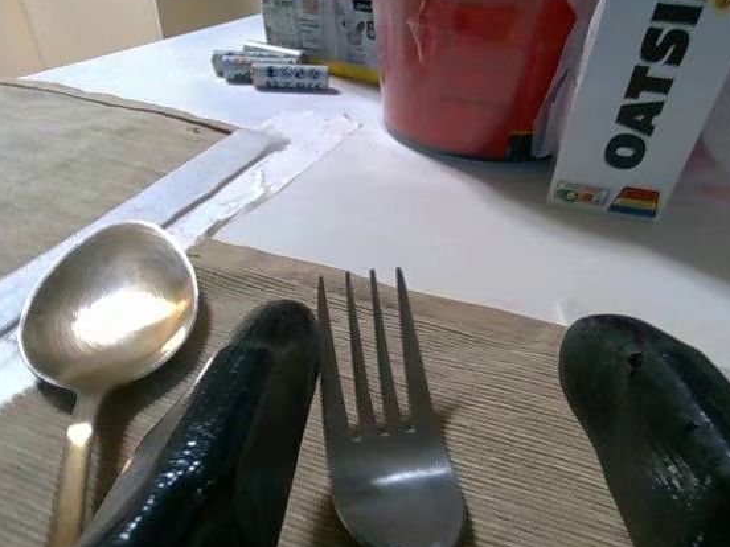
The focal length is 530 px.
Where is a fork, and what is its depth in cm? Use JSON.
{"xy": [385, 453], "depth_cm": 11.4}
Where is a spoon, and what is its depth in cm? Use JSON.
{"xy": [109, 303], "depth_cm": 14.2}
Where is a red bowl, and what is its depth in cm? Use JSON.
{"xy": [471, 66], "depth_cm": 22.1}
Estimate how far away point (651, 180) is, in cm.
20.1
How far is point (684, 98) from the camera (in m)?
0.180
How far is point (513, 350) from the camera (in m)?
0.143
